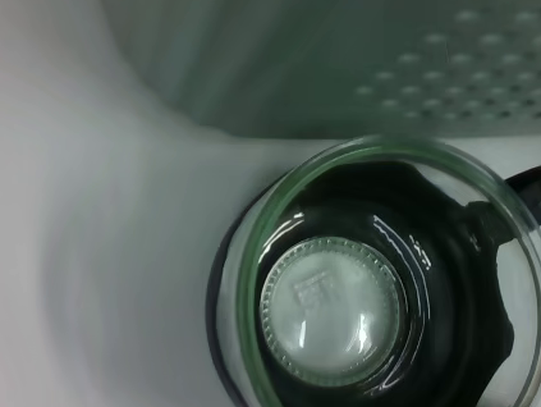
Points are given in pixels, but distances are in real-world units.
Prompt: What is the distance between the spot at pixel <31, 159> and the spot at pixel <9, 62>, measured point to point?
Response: 25mm.

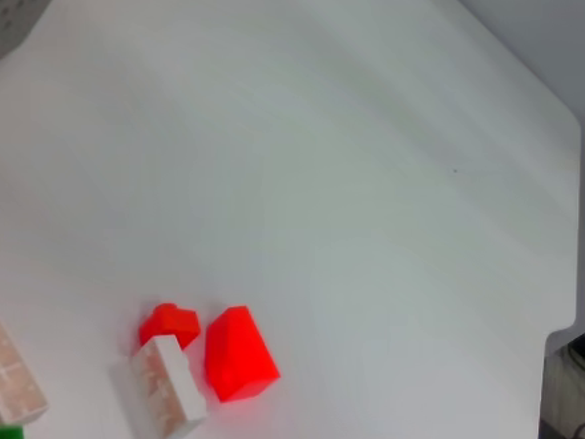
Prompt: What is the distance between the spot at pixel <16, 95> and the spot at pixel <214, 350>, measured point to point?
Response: 131mm.

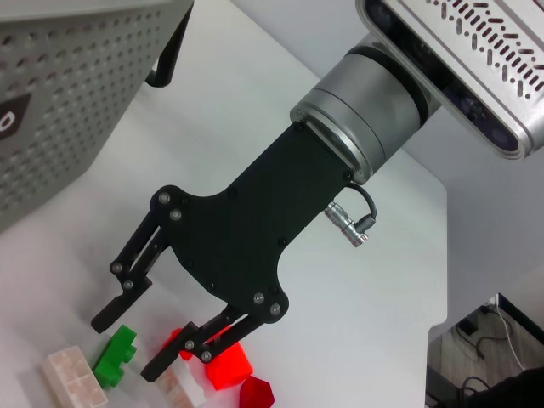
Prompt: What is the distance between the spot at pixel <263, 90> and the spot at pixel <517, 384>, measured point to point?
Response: 1141mm.

